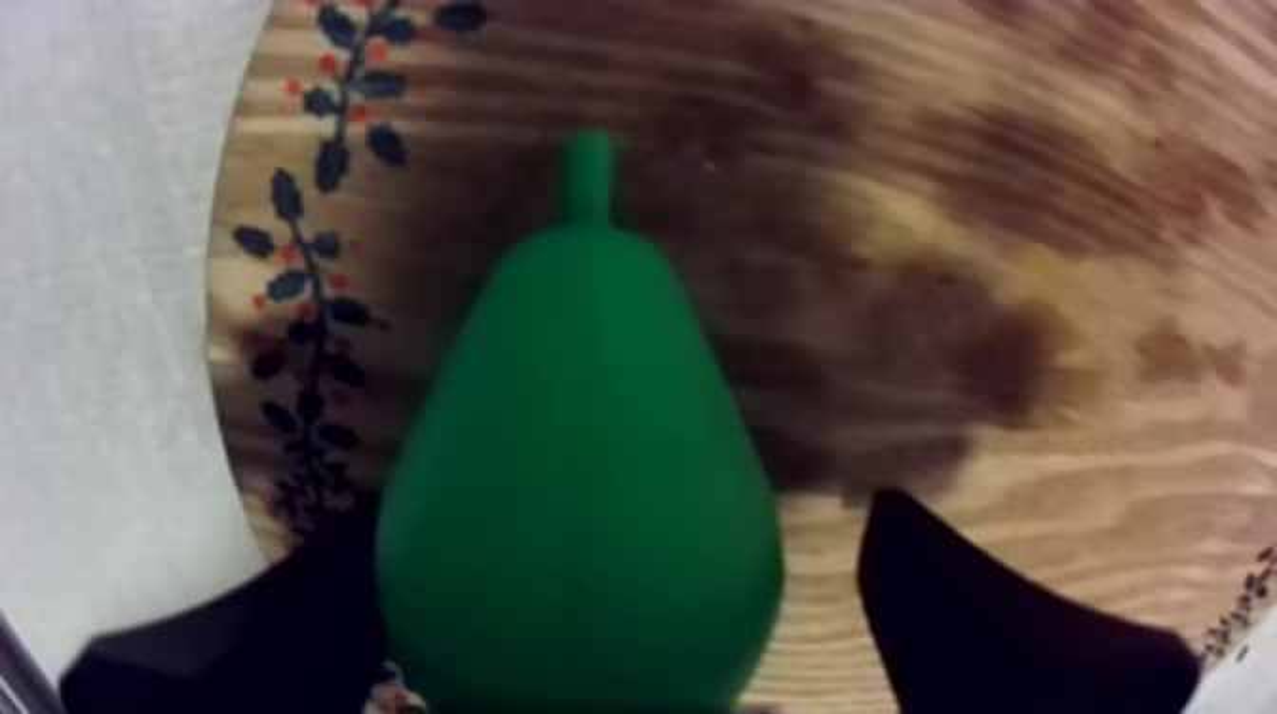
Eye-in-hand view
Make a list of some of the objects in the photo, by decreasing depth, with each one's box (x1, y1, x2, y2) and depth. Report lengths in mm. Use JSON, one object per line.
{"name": "round wooden plate", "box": [209, 0, 1277, 712], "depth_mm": 127}
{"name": "green toy pear", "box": [376, 133, 783, 714], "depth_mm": 82}

